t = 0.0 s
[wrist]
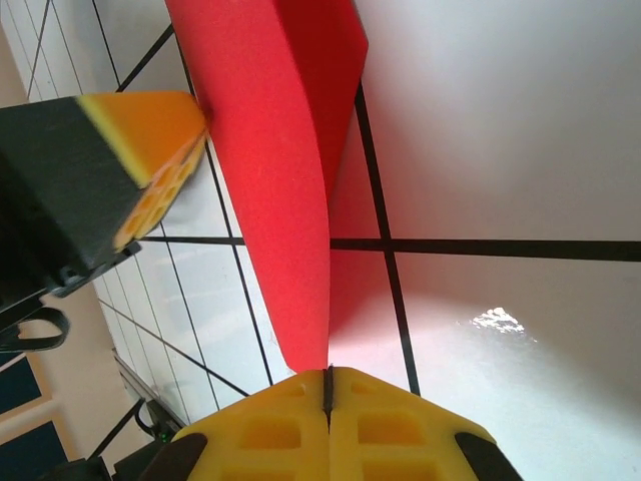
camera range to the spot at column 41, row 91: 0.46 metres
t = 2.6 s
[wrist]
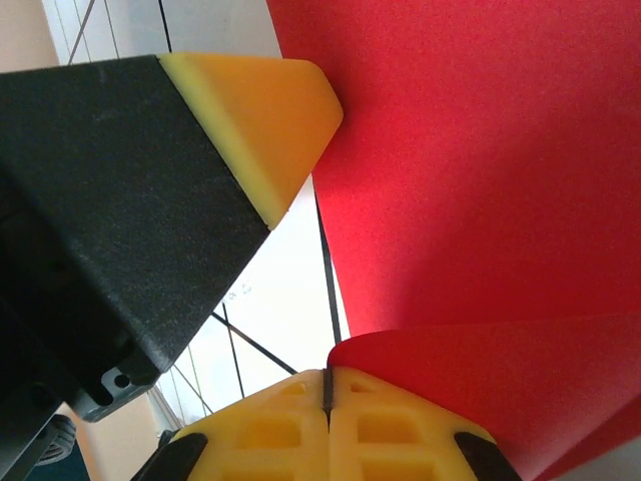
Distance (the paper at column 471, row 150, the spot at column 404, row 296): 0.04 metres
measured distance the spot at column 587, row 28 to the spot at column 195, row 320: 0.08 metres
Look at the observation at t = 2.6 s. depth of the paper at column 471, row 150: 0.07 metres
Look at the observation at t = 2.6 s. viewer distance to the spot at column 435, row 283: 0.09 metres
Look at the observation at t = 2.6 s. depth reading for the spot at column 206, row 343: 0.26 metres
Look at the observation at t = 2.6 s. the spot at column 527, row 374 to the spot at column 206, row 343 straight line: 0.23 metres
